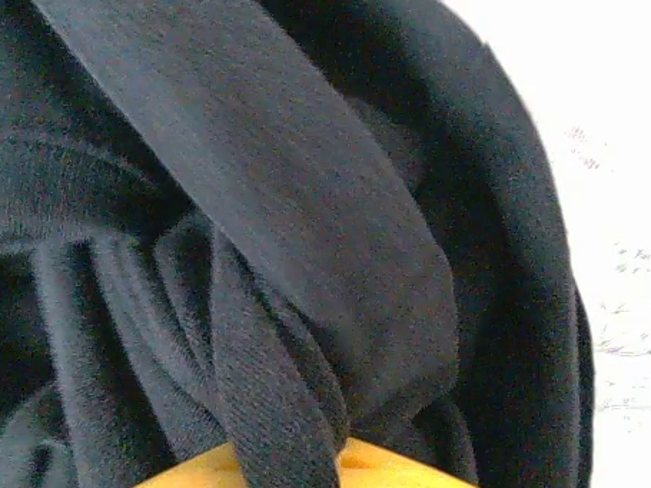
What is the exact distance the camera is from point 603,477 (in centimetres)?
20.5

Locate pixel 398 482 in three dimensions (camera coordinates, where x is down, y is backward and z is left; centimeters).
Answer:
(3.1, -7.3, -0.9)

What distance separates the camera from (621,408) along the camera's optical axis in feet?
0.685

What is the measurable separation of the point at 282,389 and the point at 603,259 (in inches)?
7.23

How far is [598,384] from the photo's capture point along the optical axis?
0.210 meters

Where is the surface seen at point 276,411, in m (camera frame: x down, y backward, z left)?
(0.021, -0.071, 0.006)

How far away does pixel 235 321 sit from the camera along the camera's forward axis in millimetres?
79

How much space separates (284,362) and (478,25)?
206mm

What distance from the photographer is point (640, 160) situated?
0.224 meters

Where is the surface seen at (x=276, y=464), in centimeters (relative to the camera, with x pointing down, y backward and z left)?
(2.7, -6.8, 0.6)

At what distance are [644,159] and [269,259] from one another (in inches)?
7.71

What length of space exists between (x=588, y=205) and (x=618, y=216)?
0.012 metres

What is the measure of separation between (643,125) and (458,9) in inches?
3.42

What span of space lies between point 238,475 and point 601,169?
0.200 m

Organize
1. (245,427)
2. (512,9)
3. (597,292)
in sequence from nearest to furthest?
(245,427)
(597,292)
(512,9)

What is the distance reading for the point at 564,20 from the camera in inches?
9.27

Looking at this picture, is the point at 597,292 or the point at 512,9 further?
the point at 512,9

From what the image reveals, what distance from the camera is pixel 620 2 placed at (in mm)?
236

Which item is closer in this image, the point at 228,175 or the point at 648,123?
the point at 228,175

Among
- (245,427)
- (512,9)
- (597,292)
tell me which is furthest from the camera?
(512,9)

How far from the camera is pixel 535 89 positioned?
0.231 meters

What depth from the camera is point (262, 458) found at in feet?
0.224

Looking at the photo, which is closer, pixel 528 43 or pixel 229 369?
pixel 229 369
